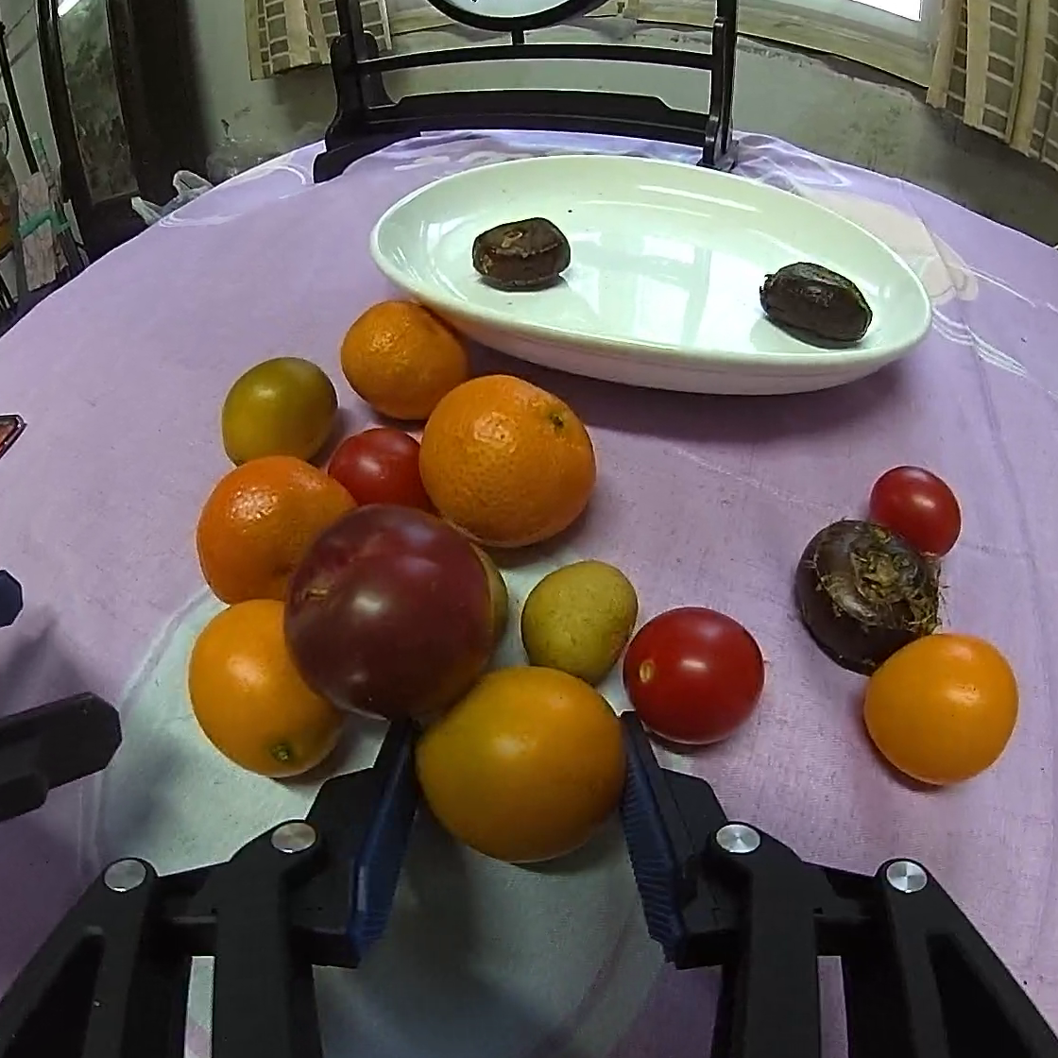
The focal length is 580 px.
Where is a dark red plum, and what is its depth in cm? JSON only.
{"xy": [390, 625], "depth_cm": 9.0}
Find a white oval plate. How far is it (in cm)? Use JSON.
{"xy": [705, 364], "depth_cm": 14.9}
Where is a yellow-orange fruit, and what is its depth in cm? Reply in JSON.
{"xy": [522, 762], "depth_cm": 9.4}
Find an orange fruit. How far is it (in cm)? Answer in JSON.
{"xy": [941, 708], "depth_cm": 9.8}
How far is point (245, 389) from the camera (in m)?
0.16
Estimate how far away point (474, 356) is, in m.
0.21
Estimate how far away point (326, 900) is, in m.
0.07
